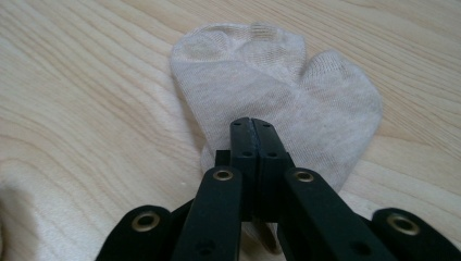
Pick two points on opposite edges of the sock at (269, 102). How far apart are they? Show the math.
True size: about 9.8 cm
Edges: (181, 89), (379, 118)
Apparent size = sqrt((379 - 181)^2 + (118 - 89)^2) = 200 px
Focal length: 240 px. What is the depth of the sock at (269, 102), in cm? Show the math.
Distance from the camera = focal length * true size / apparent size = 240 * 9.8 / 200 = 11.8 cm
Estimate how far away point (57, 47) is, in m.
0.135
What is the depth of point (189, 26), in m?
0.151
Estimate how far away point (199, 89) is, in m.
0.110
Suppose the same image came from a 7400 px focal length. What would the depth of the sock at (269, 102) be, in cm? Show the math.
Distance from the camera = focal length * true size / apparent size = 7400 * 9.8 / 200 = 362.6 cm
